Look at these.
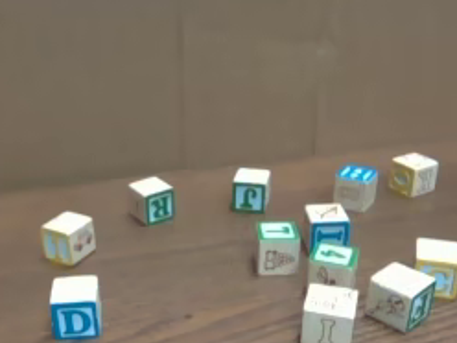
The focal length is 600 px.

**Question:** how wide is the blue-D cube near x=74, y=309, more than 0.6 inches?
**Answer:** yes

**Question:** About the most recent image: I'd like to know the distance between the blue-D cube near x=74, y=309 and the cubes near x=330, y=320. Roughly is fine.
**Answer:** 6 inches

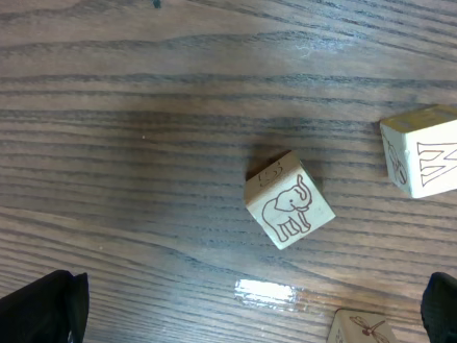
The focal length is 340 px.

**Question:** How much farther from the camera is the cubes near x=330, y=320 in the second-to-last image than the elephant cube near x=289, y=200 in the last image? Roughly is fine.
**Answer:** 8 inches

